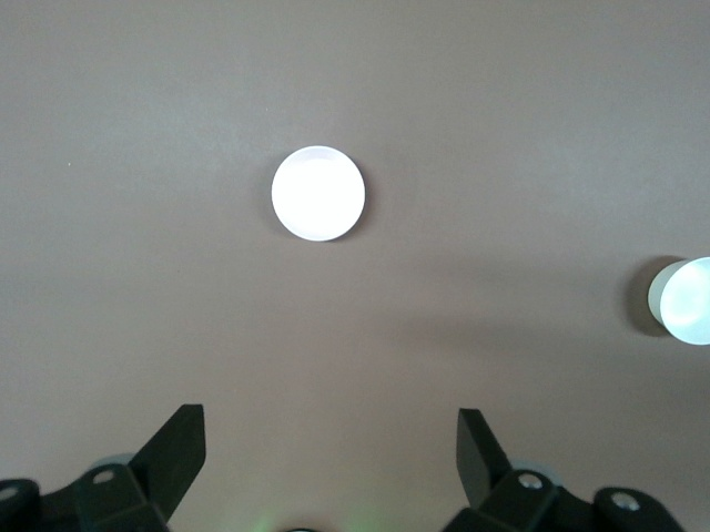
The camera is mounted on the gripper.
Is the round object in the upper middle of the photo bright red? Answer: No, it is white.
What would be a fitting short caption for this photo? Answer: White round objects on a grey surface
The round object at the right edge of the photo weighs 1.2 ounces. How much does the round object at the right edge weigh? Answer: It weighs 1.2 ounces.
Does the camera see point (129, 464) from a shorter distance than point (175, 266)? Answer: Yes
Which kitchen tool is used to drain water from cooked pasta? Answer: A colander
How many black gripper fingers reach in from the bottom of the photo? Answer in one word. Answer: Two
